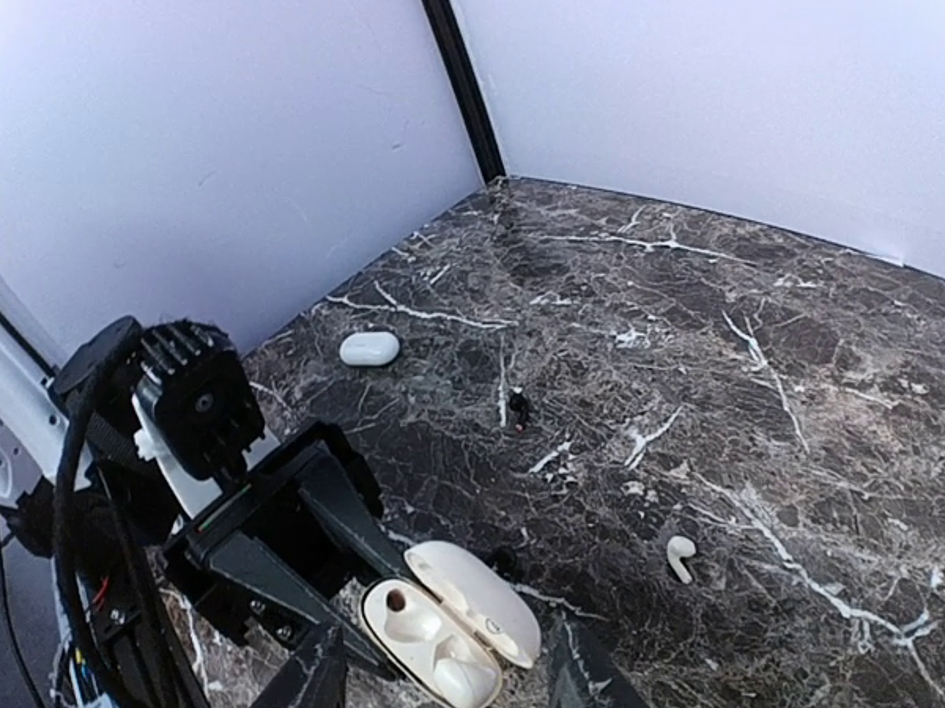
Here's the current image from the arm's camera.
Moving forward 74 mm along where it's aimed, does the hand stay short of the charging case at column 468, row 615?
no
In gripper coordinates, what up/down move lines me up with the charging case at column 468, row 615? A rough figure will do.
down by 47 mm
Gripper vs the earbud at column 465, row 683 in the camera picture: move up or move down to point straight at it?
down
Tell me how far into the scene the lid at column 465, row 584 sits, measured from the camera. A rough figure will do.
154 mm
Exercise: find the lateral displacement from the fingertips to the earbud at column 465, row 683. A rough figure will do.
right by 6 mm
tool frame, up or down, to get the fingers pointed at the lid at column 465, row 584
down
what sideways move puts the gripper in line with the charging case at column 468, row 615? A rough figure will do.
right by 7 mm
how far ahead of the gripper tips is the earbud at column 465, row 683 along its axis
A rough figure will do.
27 mm
